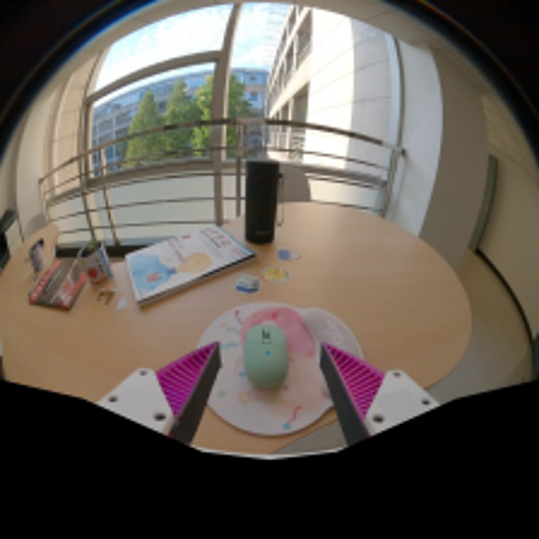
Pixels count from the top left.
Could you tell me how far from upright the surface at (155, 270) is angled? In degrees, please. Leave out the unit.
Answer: 89
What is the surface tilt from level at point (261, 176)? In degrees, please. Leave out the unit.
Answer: 85
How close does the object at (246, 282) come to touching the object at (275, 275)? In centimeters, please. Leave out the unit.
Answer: 2.2
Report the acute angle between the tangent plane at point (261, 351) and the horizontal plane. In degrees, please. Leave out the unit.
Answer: 13
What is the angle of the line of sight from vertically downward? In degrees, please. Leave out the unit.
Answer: 54
